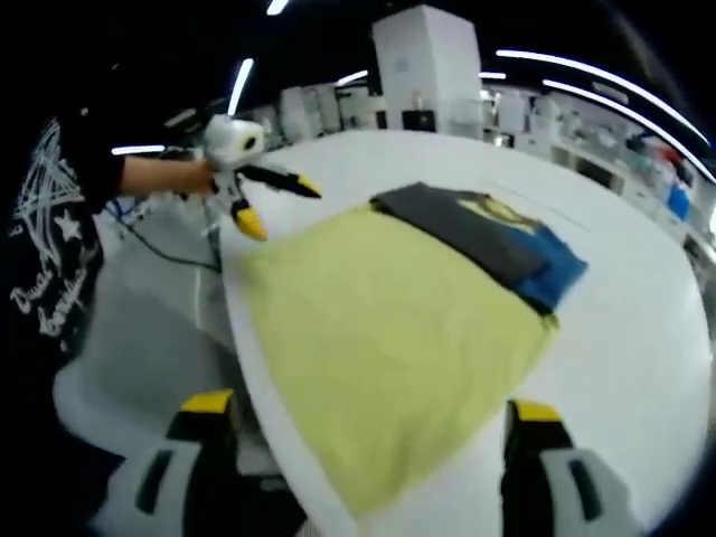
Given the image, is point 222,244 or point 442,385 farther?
point 222,244

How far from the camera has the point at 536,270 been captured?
0.23 m

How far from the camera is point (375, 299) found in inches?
9.39

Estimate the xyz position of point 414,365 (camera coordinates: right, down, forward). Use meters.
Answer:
(0.038, 0.061, 0.180)

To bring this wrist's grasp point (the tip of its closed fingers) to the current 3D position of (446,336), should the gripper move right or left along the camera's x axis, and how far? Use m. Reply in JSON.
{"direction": "right", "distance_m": 0.059}

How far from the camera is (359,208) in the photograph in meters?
0.40

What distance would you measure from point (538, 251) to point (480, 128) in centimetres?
267.8

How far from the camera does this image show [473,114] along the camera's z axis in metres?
1.87

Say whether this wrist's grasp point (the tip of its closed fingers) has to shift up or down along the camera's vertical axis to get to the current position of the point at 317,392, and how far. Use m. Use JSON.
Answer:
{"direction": "down", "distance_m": 0.026}

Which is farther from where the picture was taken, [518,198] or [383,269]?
[518,198]

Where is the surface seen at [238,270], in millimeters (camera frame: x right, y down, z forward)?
(-193, -30, 316)

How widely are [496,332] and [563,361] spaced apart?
0.252 ft

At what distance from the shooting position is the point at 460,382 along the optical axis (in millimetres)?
162

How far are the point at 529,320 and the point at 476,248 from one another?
117mm

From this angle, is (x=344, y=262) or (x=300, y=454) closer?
(x=300, y=454)

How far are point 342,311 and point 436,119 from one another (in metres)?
2.91

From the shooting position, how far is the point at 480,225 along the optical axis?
0.31m

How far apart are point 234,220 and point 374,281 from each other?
0.20 m

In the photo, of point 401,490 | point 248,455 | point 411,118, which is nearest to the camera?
point 401,490

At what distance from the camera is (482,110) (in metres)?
1.77

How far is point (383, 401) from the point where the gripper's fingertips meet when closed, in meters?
0.04

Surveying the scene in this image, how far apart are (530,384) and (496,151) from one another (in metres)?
0.97

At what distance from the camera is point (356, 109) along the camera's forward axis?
4644mm

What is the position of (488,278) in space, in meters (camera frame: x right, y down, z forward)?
(0.135, -0.013, 0.238)

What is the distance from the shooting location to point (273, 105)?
4.12 m

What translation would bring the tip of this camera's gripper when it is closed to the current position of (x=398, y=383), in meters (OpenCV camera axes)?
(0.013, 0.017, 0.043)

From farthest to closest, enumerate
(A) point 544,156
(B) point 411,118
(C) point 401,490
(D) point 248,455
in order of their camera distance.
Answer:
1. (B) point 411,118
2. (A) point 544,156
3. (D) point 248,455
4. (C) point 401,490
